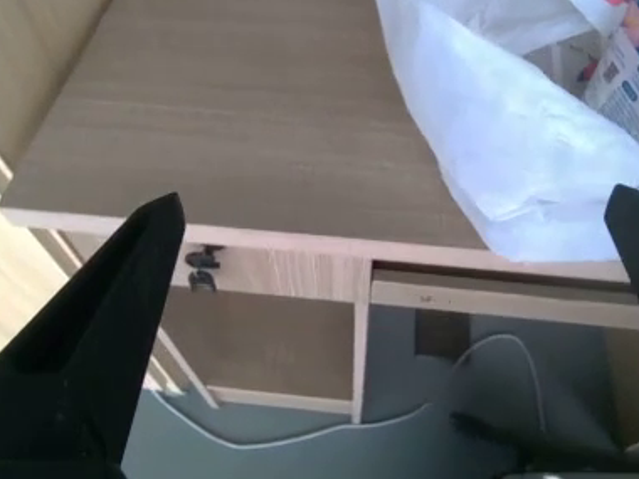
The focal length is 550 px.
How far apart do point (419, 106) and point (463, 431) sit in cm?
80.0

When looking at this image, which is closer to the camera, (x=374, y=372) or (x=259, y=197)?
(x=259, y=197)

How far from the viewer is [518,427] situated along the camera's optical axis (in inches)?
40.09

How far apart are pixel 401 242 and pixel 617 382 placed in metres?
0.825

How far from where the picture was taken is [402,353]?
3.621 feet

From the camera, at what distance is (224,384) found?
95.6cm

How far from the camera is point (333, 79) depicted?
534 millimetres

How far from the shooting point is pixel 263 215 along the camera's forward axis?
446 mm

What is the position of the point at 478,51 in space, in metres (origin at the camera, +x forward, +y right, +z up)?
(0.329, 0.095, 0.113)

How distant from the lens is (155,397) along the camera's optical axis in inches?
42.41

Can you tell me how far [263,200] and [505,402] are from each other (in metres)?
0.788

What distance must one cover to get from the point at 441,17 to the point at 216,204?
0.225 m

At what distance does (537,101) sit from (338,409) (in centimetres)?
76.9

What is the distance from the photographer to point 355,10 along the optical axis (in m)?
0.595

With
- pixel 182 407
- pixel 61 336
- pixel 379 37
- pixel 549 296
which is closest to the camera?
pixel 61 336

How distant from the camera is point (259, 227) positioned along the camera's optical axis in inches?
17.29

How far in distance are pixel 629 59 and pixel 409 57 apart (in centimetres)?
17.9

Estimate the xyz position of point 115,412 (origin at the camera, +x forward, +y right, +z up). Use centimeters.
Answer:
(9.7, -3.5, -3.0)

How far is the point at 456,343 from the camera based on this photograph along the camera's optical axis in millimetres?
1112

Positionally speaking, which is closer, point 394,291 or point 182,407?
point 394,291

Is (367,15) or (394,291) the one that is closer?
(394,291)

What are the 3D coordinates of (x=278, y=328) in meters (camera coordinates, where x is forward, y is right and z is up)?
(1.008, -0.077, -0.161)

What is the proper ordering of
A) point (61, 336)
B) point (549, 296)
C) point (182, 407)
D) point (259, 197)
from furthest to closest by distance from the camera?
point (182, 407) > point (549, 296) > point (259, 197) > point (61, 336)
